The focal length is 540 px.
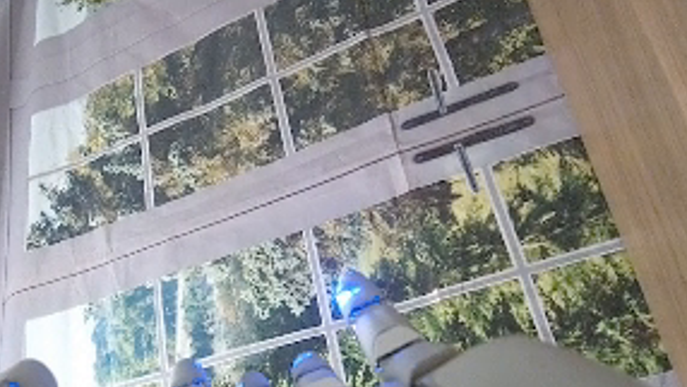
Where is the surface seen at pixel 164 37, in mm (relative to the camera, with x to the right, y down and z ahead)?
(-273, -213, 821)

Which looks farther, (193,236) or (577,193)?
(193,236)

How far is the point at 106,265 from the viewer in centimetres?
65.6

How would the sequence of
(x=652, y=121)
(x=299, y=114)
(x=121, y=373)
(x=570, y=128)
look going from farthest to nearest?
(x=299, y=114), (x=570, y=128), (x=121, y=373), (x=652, y=121)

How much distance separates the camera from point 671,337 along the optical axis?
507 mm

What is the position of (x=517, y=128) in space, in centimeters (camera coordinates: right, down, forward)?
(17.6, -5.7, 64.0)

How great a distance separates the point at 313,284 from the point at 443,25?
1.085 feet

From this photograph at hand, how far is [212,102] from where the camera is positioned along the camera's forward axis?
0.745 metres

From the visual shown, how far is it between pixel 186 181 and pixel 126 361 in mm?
229

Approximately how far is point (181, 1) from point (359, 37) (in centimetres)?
30.0

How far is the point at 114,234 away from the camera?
2.218 feet

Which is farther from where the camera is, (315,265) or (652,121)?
(315,265)

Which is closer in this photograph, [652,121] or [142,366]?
[652,121]

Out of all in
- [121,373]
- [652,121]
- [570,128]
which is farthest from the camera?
[570,128]

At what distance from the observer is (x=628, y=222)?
0.550 meters

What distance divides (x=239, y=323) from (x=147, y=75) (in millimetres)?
400

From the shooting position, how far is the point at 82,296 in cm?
63.9

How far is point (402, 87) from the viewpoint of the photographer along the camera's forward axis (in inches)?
27.25

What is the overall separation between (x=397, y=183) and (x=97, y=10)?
0.594 meters

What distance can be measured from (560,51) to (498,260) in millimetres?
207

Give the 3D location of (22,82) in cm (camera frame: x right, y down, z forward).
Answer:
(-53.3, -17.2, 85.2)

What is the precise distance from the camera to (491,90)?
66.7 centimetres

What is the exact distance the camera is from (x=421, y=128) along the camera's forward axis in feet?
2.171
